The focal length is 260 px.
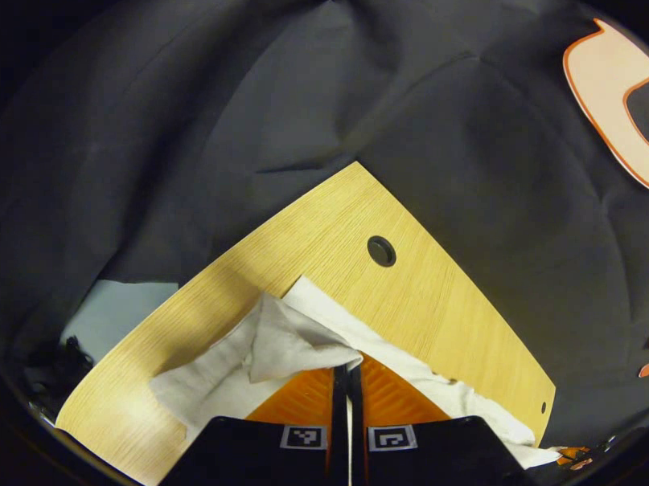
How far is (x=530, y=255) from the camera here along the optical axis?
0.379m

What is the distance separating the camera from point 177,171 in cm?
45.4

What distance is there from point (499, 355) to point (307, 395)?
0.595 meters

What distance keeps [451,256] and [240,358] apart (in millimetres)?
492

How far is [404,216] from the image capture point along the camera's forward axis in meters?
0.506

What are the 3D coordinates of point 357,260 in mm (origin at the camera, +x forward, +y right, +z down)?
(376, 48, 30)

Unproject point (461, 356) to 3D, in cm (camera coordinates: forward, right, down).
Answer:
(38.2, 24.7, 23.8)

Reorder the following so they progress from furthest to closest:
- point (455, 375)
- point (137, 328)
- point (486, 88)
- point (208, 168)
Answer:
point (208, 168), point (455, 375), point (486, 88), point (137, 328)

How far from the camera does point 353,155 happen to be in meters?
0.470

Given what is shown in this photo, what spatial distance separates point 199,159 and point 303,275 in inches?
13.00

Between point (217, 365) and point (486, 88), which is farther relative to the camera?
point (486, 88)

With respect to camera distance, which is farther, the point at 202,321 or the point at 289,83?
the point at 289,83

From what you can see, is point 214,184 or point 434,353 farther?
point 214,184

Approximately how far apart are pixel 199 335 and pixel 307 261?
0.559ft

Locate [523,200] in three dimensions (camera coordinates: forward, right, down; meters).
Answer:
(0.337, 0.335, -0.086)

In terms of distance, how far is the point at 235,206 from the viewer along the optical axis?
1.534ft

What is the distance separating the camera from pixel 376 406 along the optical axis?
81mm

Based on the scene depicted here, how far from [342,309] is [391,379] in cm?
21.0

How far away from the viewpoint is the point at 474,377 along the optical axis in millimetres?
369

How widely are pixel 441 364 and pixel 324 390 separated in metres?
0.353

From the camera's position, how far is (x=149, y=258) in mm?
612

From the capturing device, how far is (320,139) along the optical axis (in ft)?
1.303

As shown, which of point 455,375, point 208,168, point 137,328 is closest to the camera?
point 137,328
